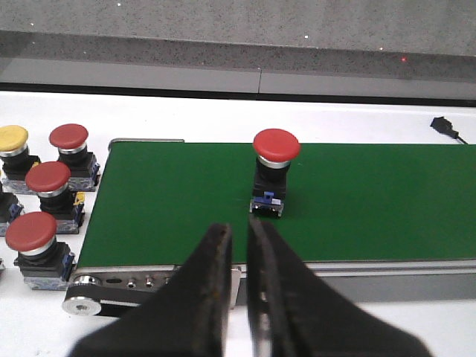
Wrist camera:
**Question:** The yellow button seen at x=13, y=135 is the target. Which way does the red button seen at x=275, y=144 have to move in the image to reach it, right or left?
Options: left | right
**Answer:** left

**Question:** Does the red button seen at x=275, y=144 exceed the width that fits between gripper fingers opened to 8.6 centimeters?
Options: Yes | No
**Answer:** No

